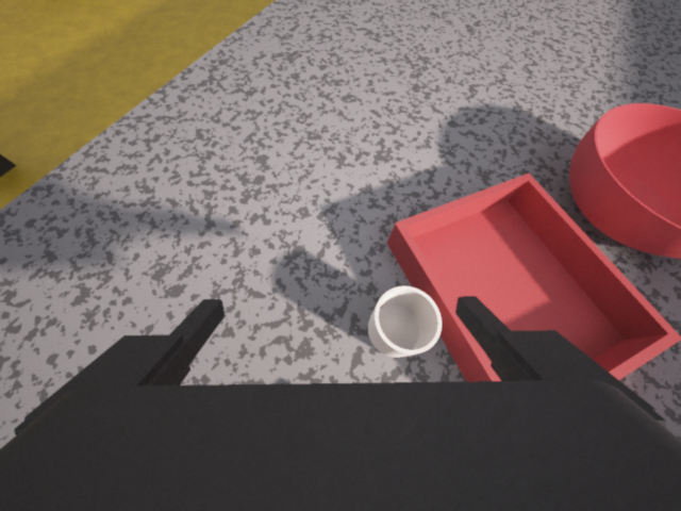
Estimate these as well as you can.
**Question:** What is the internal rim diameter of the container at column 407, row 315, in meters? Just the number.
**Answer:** 0.03

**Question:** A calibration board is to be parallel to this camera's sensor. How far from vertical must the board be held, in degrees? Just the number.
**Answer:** 65

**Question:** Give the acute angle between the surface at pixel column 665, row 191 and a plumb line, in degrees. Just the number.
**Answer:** 52

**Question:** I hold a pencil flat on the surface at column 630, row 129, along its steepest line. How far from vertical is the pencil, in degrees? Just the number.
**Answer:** 17

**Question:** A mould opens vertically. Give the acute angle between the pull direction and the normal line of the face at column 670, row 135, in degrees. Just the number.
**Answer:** 78

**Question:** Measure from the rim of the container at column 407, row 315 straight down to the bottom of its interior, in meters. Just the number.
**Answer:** 0.03

